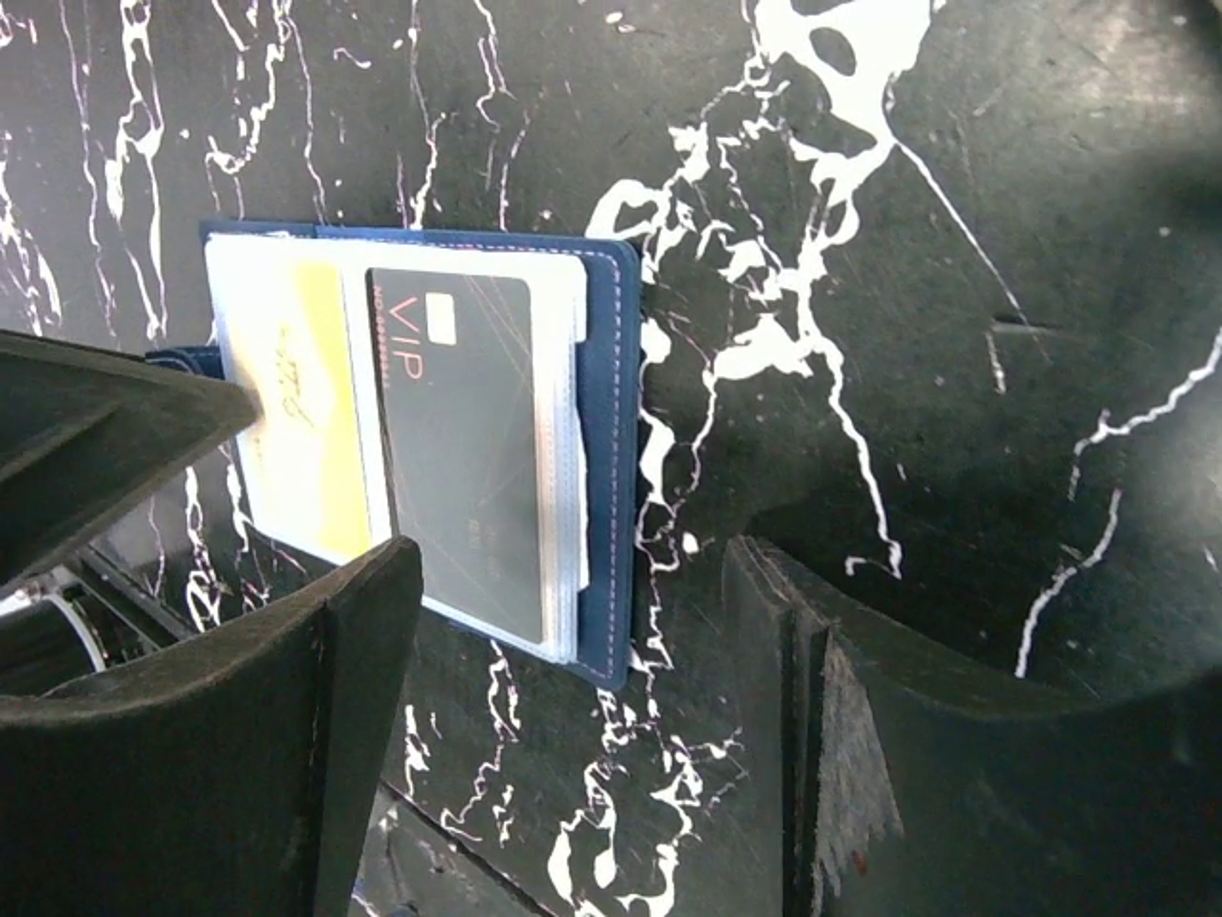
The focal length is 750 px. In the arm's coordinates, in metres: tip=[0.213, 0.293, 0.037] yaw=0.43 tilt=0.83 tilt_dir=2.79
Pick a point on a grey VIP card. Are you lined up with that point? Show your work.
Grey VIP card: pixel (455, 363)
Where the gripper would land if lowered vertically: (631, 518)
Error right in the image ≈ -0.046 m
Error up in the image ≈ 0.029 m
Image right, in the arm's axes = (cos(yaw), sin(yaw)) = (cos(0.43), sin(0.43)) = (0.909, 0.417)
Image up, in the arm's axes = (-sin(yaw), cos(yaw)) = (-0.417, 0.909)
Move = error right * image right + error up * image up = -0.046 * (0.909, 0.417) + 0.029 * (-0.417, 0.909) = (-0.054, 0.007) m
Goal = tip + move = (0.213, 0.293) + (-0.054, 0.007) = (0.159, 0.300) m
Length of the move = sqrt((-0.054)^2 + 0.007^2) = 0.054 m
Lined up (within 0.02 m)? 0.054 >= 0.02, so no
